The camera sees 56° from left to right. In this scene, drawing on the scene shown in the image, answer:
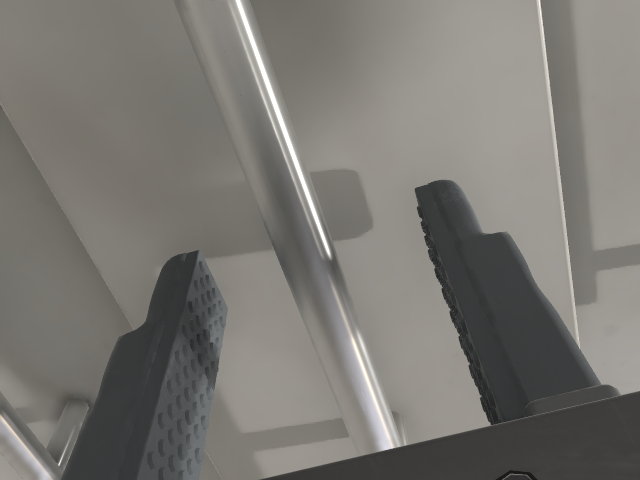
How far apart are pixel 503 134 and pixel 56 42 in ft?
0.362

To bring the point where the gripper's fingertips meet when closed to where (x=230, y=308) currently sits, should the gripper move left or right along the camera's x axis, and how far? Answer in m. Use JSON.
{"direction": "left", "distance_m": 0.026}

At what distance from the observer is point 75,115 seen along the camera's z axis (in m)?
0.149

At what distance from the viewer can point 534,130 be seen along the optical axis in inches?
6.08

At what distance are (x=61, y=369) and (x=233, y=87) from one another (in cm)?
19.5

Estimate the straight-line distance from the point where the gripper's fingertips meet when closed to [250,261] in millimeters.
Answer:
26

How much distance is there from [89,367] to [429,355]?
0.479 ft

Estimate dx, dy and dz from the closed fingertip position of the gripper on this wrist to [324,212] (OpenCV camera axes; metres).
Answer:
(0.002, -0.010, 0.010)

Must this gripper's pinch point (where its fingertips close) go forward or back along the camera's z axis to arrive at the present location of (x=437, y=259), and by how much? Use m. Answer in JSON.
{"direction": "back", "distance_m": 0.024}

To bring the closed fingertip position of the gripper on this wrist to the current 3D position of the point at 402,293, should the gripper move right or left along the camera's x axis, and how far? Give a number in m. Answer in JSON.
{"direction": "right", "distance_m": 0.025}

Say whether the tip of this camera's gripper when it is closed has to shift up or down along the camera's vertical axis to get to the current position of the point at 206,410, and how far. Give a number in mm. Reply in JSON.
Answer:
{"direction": "down", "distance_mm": 33}

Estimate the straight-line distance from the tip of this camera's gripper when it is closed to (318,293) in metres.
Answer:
0.031

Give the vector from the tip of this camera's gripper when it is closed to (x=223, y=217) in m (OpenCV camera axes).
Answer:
(-0.025, -0.009, 0.010)

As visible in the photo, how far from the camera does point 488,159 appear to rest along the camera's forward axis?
0.158 m

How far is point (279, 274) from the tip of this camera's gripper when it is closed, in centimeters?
2.3

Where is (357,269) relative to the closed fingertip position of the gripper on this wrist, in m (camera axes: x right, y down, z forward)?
(0.012, 0.006, 0.019)

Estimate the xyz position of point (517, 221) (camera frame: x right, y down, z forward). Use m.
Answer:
(0.055, -0.005, 0.168)

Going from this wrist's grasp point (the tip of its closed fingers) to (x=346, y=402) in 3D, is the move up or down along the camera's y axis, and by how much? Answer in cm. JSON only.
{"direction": "down", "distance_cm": 3.5}

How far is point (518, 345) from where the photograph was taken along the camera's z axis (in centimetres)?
9.1

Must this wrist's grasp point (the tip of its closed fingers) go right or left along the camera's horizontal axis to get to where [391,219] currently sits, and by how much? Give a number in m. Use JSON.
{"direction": "right", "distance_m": 0.021}
